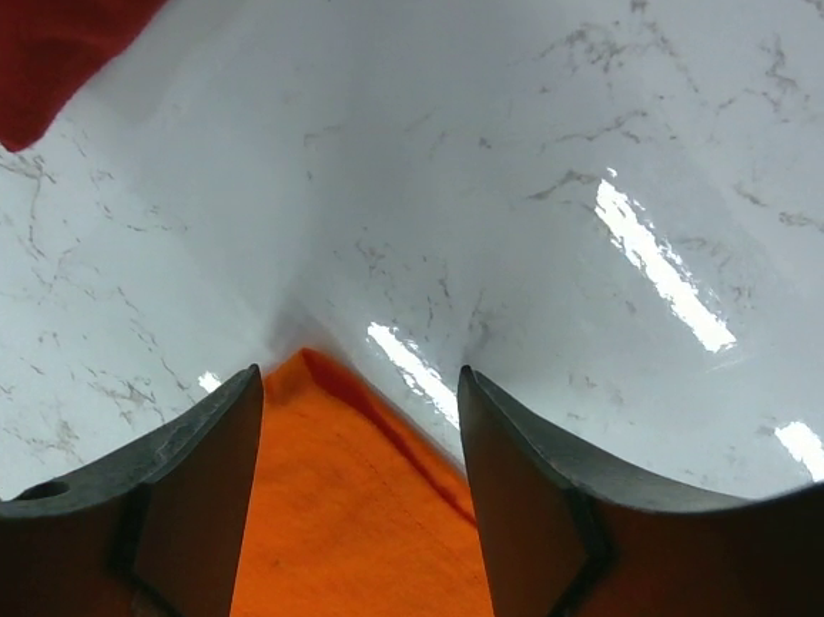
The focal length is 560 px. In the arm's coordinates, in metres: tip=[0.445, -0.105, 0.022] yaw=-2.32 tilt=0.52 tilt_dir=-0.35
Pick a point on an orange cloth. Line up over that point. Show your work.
Orange cloth: pixel (362, 555)
Going straight down, the gripper lands at: (364, 368)
Error right in the image: about -0.002 m
Error up in the image: about -0.071 m
Image right, in the arm's axes = (cos(yaw), sin(yaw)) = (cos(-2.32), sin(-2.32)) = (-0.681, -0.732)
Image up, in the arm's axes = (-sin(yaw), cos(yaw)) = (0.732, -0.681)
Move = error right * image right + error up * image up = -0.002 * (-0.681, -0.732) + (-0.071) * (0.732, -0.681) = (-0.051, 0.050) m
Target = tip + move = (0.445, -0.105) + (-0.051, 0.050) = (0.394, -0.055) m
Length of the move = sqrt((-0.051)^2 + 0.050^2) = 0.071 m
Lined up to begin with (within 0.02 m)? 0.071 >= 0.02, so no
